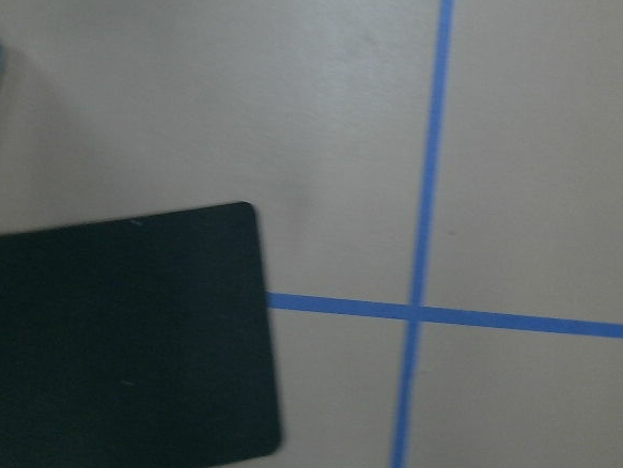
In this image, the depth of the point at (456, 175) is roughly 344mm.
Along the camera's viewing axis, the point at (465, 282) is 340mm out.
Along the camera's viewing axis, the point at (183, 165) is 317mm out.
Relative to the camera, the point at (529, 171) sits at a depth of 352mm.
From where the picture was taken, the point at (473, 423) is about 333mm away.
The depth at the point at (402, 34) is 346mm.
Measured from the camera, the point at (31, 126) is 304mm away.
